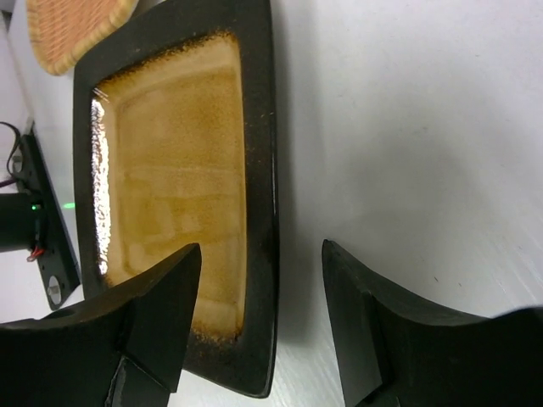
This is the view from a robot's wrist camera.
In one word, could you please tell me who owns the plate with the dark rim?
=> Unknown
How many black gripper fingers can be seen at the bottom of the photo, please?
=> There are two black gripper fingers.
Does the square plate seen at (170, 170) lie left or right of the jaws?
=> left
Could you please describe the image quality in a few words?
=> Slightly soft and grainy.
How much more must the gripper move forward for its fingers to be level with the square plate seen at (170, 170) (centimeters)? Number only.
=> 7.2
